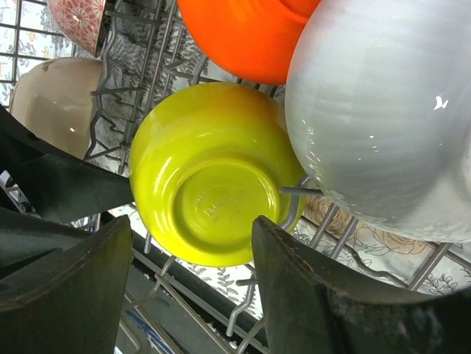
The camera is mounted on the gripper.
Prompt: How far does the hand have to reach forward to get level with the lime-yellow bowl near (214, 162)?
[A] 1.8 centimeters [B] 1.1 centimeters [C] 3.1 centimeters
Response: C

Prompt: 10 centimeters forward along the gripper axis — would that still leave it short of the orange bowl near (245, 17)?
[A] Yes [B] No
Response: B

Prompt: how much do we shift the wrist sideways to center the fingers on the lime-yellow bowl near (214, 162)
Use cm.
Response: Right by 1.1 centimeters

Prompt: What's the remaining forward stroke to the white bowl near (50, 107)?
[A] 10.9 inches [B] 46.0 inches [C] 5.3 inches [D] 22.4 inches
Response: C

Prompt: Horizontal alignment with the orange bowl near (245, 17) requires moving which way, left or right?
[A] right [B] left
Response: A

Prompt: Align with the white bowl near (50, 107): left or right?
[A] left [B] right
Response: A

